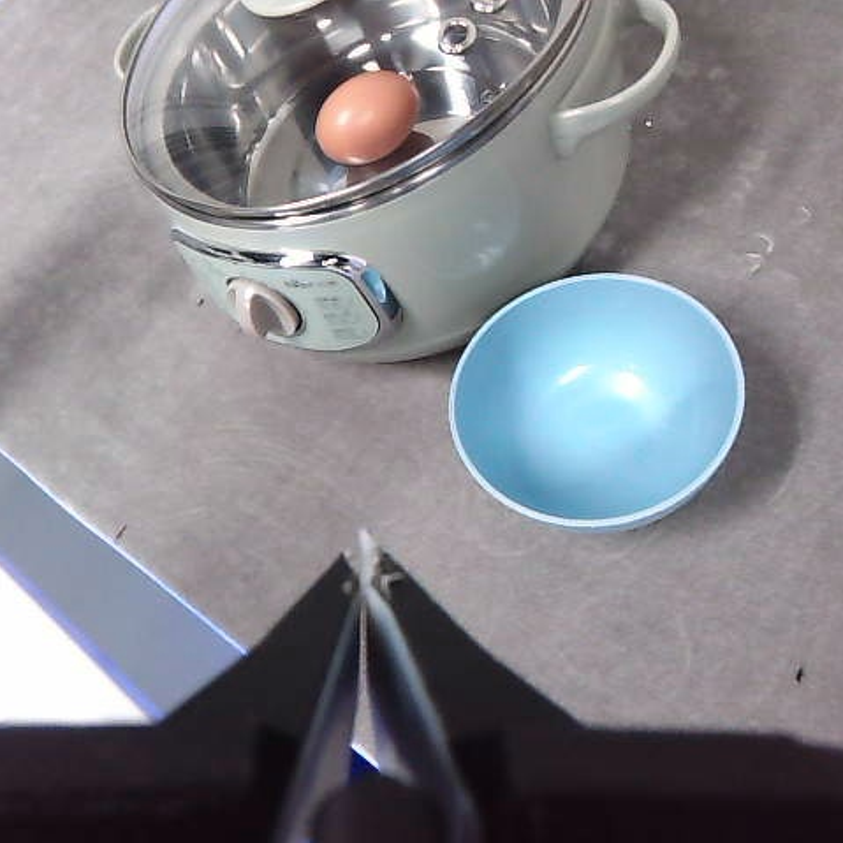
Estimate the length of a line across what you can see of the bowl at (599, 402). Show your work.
Real size ≈ 12.2 cm
Edge pixels: (449, 401), (745, 401)
Size in pixels = 745 - 449 = 296 px
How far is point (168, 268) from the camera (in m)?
0.542
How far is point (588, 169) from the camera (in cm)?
36.2
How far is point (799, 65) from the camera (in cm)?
43.3
